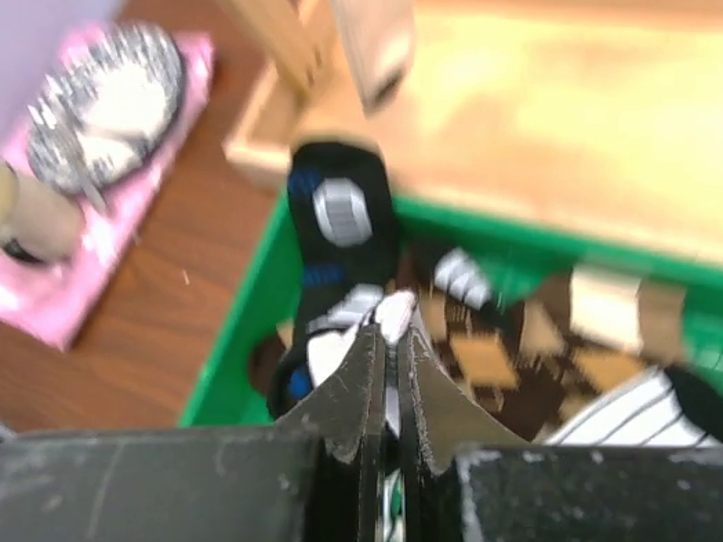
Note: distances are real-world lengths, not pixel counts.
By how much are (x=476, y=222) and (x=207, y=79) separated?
378mm

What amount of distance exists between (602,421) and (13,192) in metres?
0.550

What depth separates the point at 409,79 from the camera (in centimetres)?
51.2

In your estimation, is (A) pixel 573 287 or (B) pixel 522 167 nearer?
(A) pixel 573 287

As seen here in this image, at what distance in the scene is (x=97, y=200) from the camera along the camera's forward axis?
1.916 feet

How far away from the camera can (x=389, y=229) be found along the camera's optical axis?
41.8 cm

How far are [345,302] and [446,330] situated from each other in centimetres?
8.5

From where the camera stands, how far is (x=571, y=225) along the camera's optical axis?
1.195 feet

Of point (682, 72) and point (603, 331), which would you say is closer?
point (603, 331)

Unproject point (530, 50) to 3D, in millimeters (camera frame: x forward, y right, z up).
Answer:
(474, 151, 197)

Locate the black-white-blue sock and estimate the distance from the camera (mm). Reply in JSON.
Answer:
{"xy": [338, 228], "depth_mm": 428}

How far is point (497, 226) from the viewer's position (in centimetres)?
37.6

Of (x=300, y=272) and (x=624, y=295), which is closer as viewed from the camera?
(x=624, y=295)

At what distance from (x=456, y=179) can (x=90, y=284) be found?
37.7 centimetres

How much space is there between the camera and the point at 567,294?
38.2 centimetres

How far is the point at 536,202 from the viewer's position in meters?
0.423

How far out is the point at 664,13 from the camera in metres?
0.424

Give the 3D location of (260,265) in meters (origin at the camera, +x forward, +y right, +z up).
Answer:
(0.431, -0.079, 0.004)
